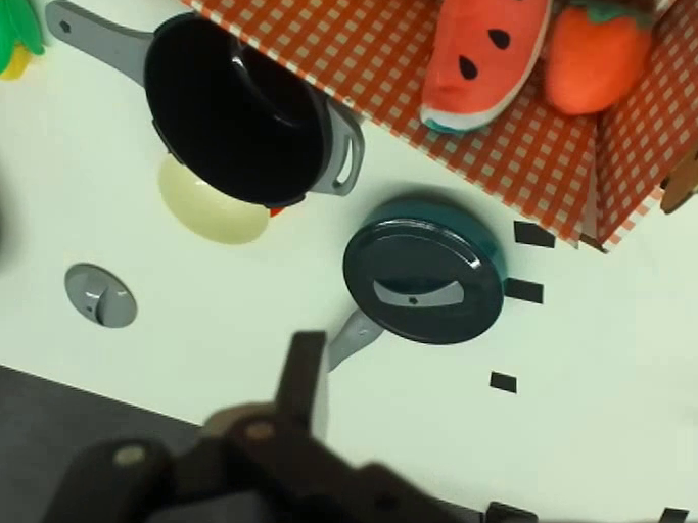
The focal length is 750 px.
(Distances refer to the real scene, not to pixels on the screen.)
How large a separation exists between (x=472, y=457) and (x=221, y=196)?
1.083ft

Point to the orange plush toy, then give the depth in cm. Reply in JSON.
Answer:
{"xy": [597, 58], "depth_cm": 35.5}

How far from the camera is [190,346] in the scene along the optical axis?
718mm

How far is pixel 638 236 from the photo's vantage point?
464 mm

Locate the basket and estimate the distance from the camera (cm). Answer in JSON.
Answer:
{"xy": [374, 45], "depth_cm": 38.5}

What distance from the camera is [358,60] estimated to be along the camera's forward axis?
1.234 feet

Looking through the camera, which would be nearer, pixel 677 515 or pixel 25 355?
pixel 677 515

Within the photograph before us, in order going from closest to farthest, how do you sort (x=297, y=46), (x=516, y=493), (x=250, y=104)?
1. (x=297, y=46)
2. (x=250, y=104)
3. (x=516, y=493)

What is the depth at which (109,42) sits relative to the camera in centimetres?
43.5

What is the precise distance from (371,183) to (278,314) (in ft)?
0.58

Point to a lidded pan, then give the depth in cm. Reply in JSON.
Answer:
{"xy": [424, 272], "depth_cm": 50.1}

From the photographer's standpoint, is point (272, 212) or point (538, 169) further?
point (272, 212)

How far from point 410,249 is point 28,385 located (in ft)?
3.66

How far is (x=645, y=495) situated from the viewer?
0.62 m

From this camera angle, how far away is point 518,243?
1.647 feet

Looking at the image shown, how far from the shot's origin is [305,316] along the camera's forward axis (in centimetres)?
62.9

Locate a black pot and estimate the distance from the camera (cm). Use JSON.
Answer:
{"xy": [236, 109], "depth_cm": 47.5}

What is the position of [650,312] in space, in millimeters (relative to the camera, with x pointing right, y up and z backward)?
(203, -34, -497)

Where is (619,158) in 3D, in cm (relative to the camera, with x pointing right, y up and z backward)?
(13.6, 5.2, -37.2)

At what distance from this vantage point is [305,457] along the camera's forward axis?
0.11m

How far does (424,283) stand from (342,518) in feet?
1.38
